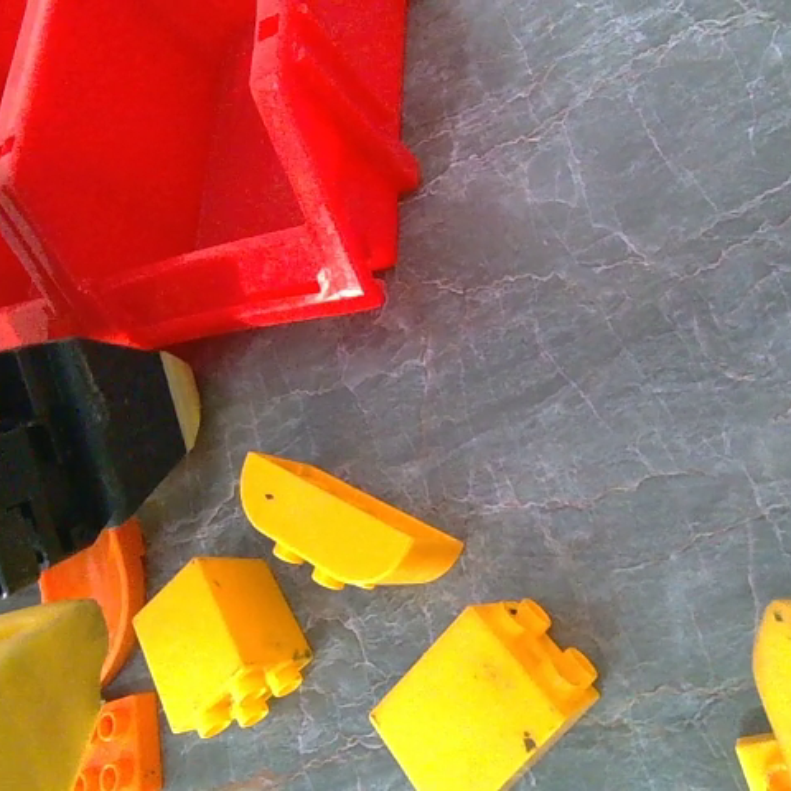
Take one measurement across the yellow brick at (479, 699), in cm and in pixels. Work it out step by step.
Actual span ≈ 3.2 cm
Edge pixels: (430, 650), (538, 758)
Span in pixels = sqrt((538 - 430)^2 + (758 - 650)^2) = 153 px
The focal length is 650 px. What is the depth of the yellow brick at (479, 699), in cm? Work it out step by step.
Depth = focal length * actual span / span in pixels = 650 * 3.2 / 153 = 13.6 cm
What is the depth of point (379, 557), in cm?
16.4
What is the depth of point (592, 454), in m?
0.18
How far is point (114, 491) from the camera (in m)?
0.20
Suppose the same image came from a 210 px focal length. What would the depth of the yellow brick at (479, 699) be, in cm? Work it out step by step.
Depth = focal length * actual span / span in pixels = 210 * 3.2 / 153 = 4.4 cm
